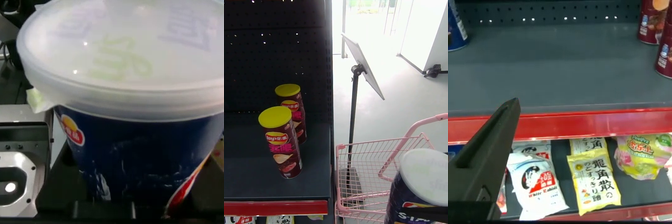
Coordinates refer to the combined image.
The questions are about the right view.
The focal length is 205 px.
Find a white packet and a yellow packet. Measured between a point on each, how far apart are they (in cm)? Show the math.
White packet: at (535, 186), depth: about 57.8 cm
Yellow packet: at (594, 180), depth: about 61.4 cm
Offset across the image: about 16.9 cm
Depth offset = 61.4 - 57.8 = 3.6 cm
Total distance = sqrt(offset across the image^2 + depth offset^2) = sqrt(16.9^2 + 3.6^2) = 17.3 cm
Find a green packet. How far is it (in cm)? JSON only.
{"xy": [647, 152], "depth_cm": 57.1}
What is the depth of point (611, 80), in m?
0.325
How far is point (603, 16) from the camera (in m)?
0.481
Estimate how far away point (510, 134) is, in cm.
11.3
